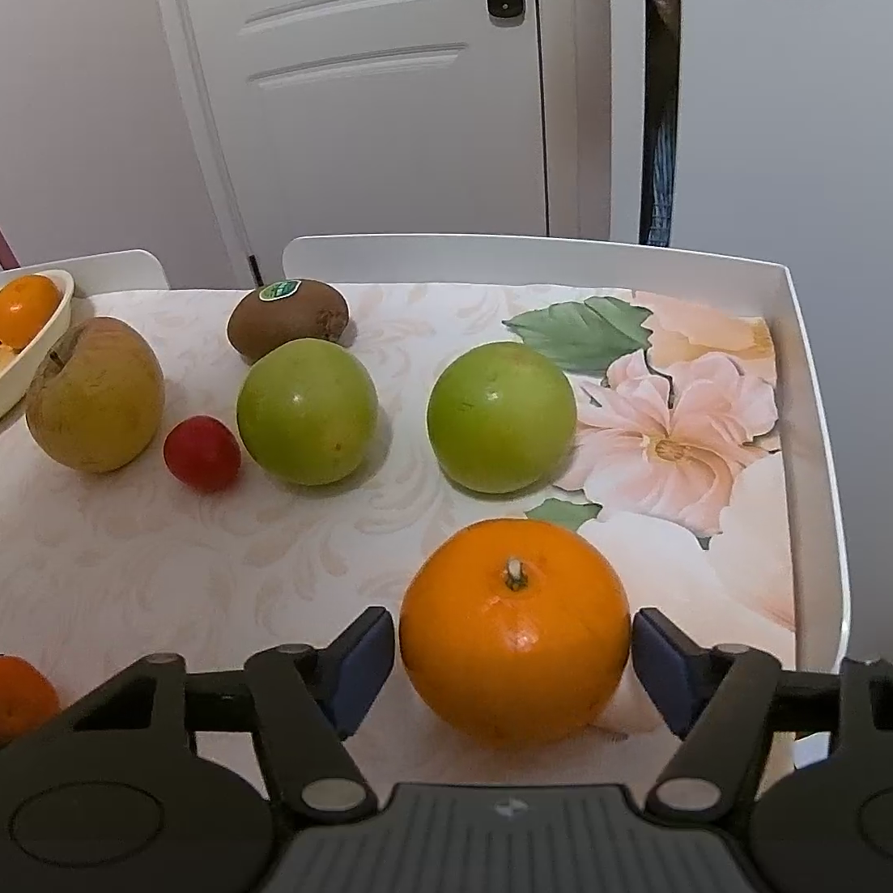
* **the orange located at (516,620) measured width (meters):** 0.050
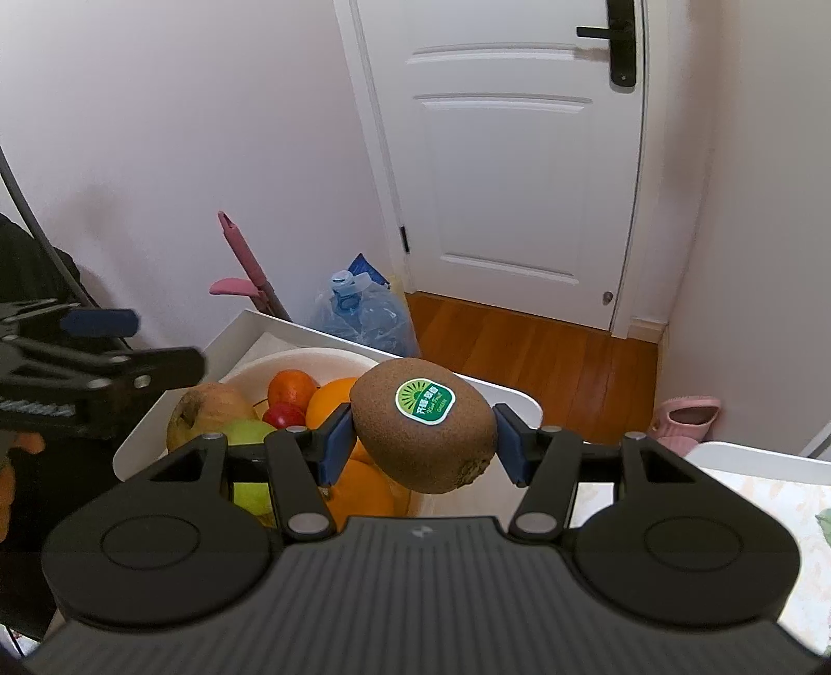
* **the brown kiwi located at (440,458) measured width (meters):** 0.040
